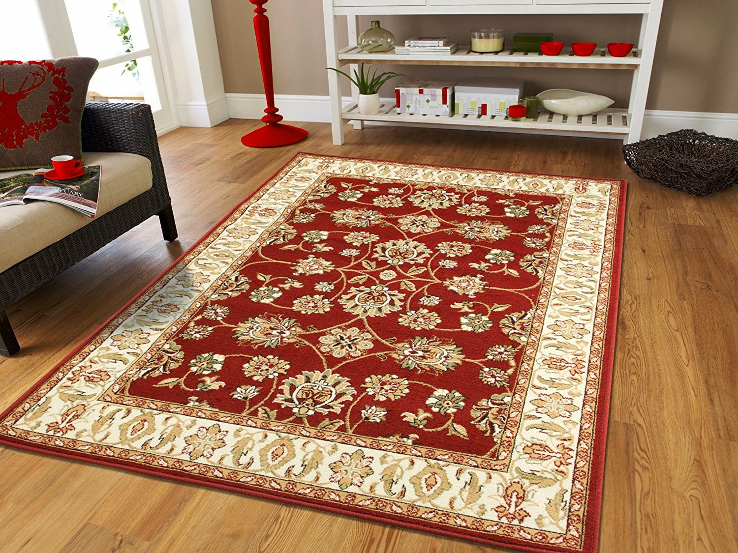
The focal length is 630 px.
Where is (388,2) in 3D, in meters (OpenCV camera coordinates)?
(0.11, -1.50, 3.45)

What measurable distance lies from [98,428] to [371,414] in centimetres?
76

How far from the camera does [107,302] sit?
2375 millimetres

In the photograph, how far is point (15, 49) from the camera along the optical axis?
321cm

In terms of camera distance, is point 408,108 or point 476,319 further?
point 408,108

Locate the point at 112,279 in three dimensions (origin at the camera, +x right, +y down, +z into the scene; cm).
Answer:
(-103, 1, 253)

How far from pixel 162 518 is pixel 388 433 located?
0.60 metres

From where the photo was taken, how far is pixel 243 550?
1410mm

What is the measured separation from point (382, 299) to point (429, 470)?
83cm

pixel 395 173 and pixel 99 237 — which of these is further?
pixel 395 173

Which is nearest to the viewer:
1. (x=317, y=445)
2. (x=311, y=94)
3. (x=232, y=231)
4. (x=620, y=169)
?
(x=317, y=445)

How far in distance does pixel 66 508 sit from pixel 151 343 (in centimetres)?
67

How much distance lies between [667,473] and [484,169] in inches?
84.8

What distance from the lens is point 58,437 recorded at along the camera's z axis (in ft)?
5.66

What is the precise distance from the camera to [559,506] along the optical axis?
1.47 metres

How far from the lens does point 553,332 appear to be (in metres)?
2.07

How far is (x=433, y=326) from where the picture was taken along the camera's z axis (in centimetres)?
213

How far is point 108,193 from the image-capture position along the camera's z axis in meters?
2.35

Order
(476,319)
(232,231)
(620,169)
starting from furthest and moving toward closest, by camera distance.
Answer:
(620,169)
(232,231)
(476,319)

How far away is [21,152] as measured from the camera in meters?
2.38

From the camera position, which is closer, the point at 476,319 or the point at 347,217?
the point at 476,319

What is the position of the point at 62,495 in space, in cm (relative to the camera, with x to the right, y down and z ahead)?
(-76, 54, 157)

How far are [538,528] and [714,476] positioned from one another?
478 millimetres
